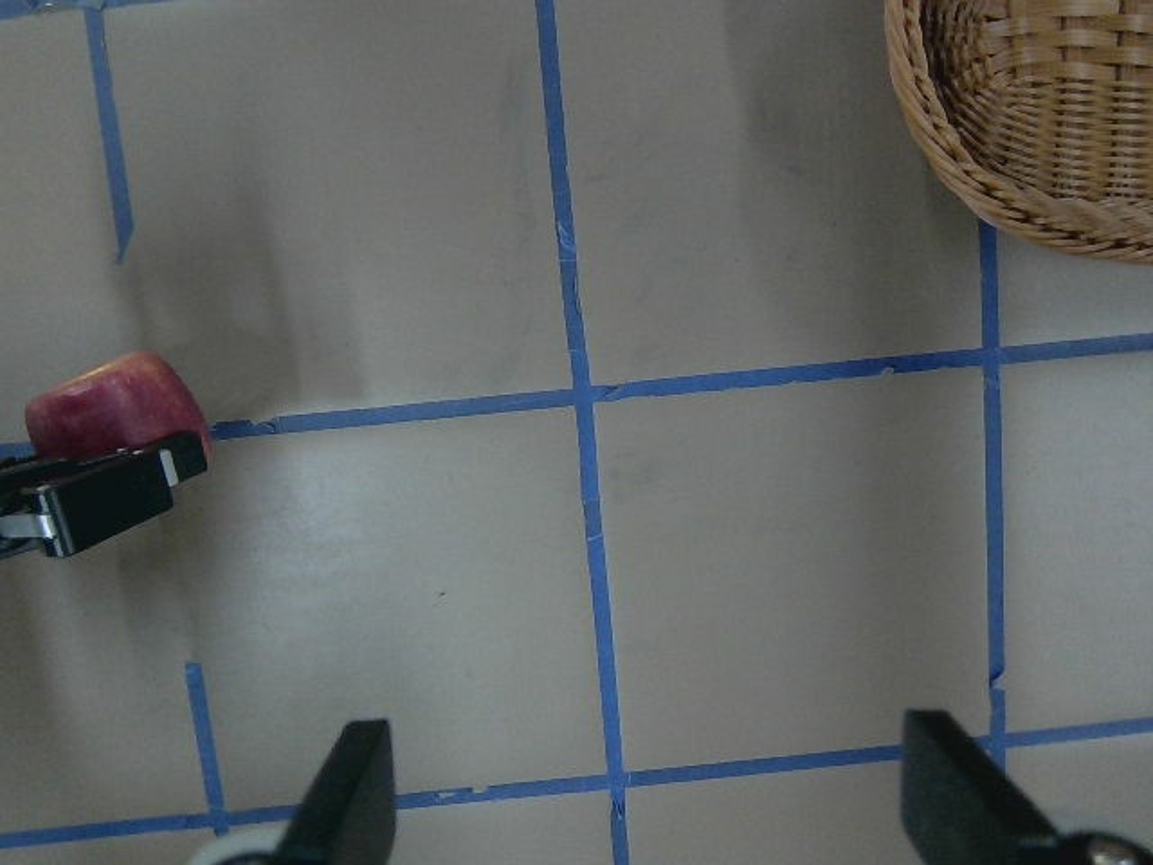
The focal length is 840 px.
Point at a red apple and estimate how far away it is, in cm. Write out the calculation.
Location: (134, 400)
Edge pixels: (25, 409), (192, 401)
Size in pixels = sqrt((192 - 25)^2 + (409 - 401)^2) = 167 px
Physical size: about 7.8 cm
Depth = focal length * physical size / size in pixels = 840 * 7.8 / 167 = 39.2 cm
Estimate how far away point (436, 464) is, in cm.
48.3
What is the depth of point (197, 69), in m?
0.450
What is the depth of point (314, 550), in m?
0.489
